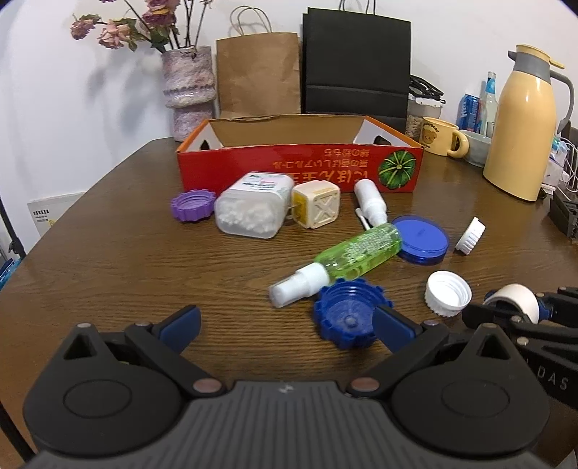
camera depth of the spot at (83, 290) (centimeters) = 20.8
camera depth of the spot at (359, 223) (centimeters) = 29.9
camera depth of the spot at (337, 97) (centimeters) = 56.0
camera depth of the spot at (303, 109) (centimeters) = 61.3
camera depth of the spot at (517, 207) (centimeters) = 35.4
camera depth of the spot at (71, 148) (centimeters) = 68.3
